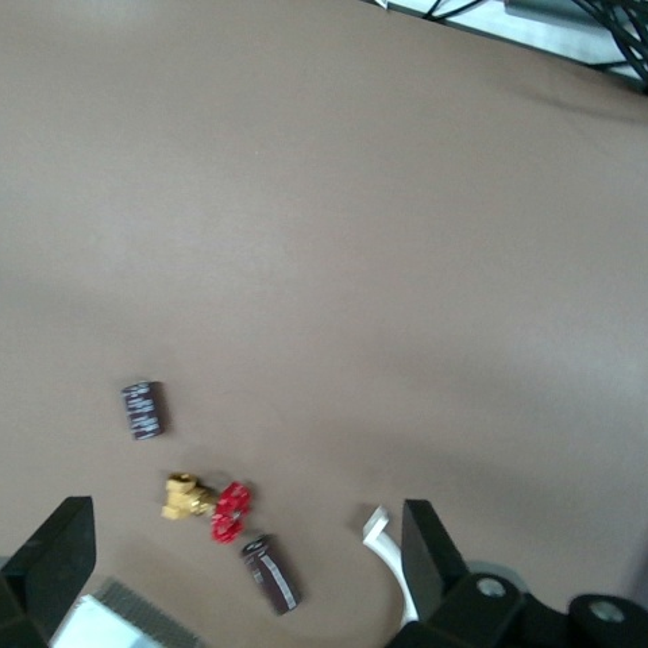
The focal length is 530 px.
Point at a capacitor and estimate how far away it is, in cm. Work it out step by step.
Position in the image: (143, 409)
Edges: (138, 382), (145, 437)
Apparent size = sqrt((145 - 138)**2 + (437 - 382)**2) = 55 px
Actual size ~ 4.8 cm
Distance from the camera = focal length * actual size / apparent size = 530 * 4.8 / 55 = 46.3 cm
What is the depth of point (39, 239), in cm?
47.9
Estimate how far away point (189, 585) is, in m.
0.485
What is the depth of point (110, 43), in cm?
46.1
